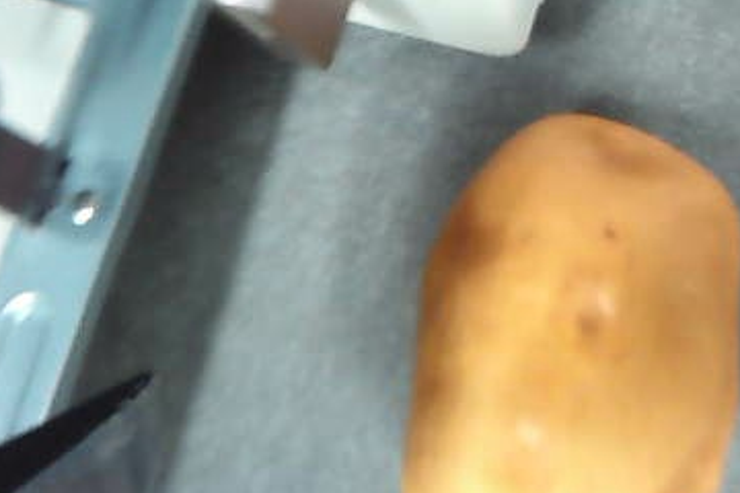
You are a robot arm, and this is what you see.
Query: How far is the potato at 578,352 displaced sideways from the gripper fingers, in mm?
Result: 14 mm to the right
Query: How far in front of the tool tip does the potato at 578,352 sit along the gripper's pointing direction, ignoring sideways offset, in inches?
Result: 1.1 in
